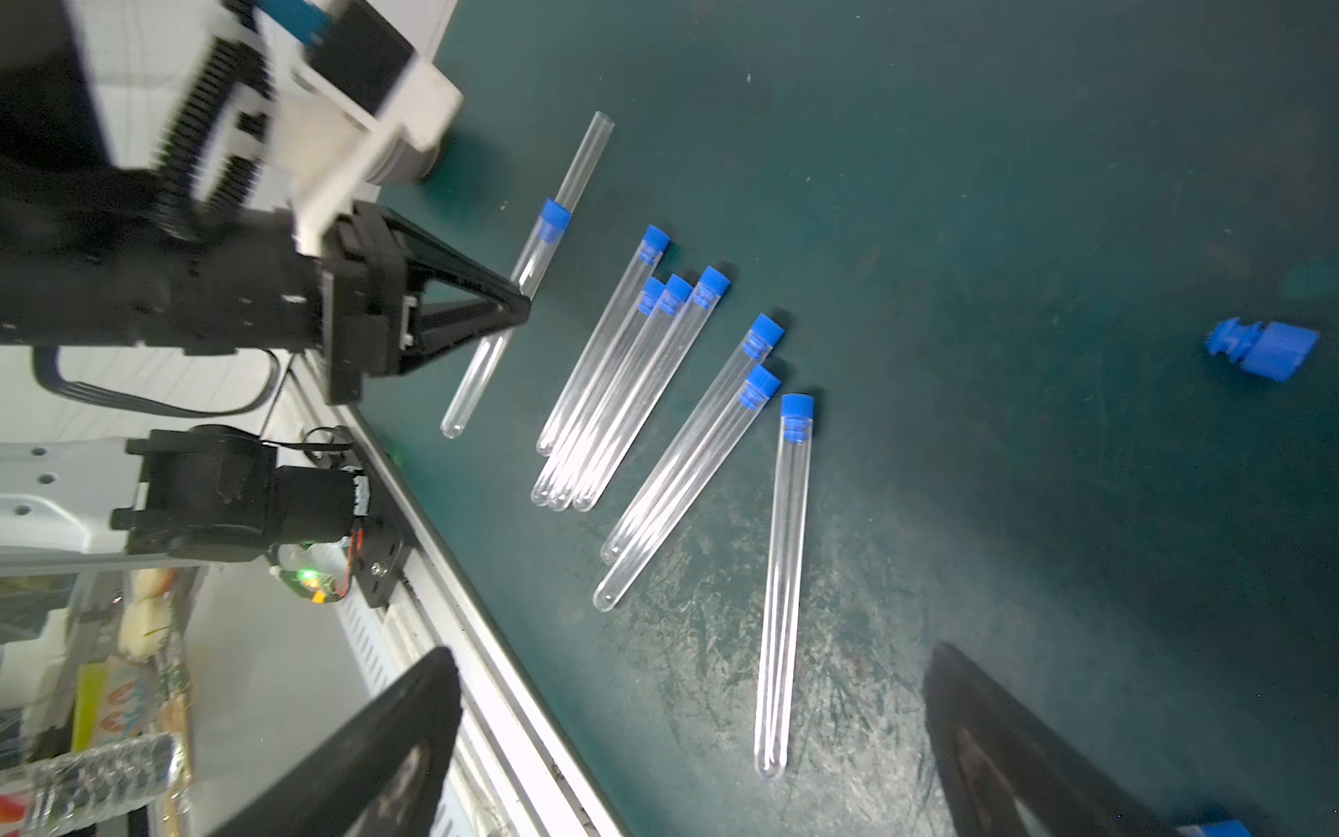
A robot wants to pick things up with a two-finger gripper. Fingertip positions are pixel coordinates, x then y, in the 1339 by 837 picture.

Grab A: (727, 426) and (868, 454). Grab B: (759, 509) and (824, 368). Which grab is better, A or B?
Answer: B

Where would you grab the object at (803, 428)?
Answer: [[801, 465], [805, 383]]

